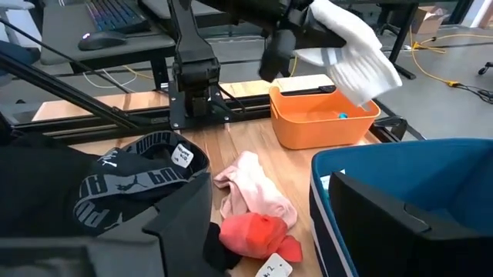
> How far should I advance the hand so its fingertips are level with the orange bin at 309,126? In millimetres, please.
350 millimetres.
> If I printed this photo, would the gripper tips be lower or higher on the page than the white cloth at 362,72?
Lower.
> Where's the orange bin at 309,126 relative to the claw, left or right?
Right.
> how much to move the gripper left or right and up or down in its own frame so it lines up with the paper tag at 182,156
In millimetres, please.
135 millimetres to the left; 133 millimetres down.
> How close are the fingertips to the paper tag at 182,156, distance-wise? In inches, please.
14.5 inches.
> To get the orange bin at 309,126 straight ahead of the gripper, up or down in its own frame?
Down.
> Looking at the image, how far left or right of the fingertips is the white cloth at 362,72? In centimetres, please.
14.0 centimetres to the right.
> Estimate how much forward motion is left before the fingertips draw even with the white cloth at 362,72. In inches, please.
9.8 inches.
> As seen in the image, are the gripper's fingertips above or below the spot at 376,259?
Above.
